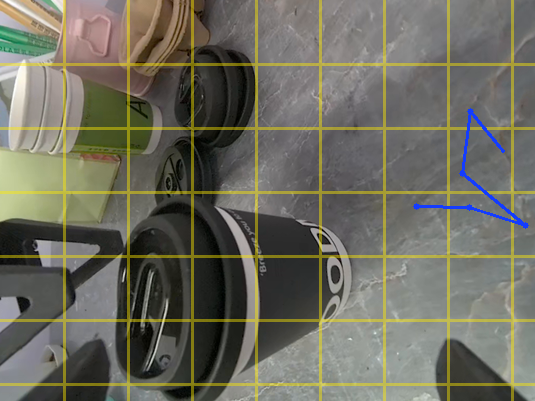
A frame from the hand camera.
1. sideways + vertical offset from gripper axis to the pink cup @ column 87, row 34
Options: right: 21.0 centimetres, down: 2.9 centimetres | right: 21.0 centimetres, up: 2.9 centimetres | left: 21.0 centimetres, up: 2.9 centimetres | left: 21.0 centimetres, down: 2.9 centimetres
left: 21.0 centimetres, up: 2.9 centimetres
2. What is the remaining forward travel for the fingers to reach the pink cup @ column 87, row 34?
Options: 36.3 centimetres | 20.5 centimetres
36.3 centimetres
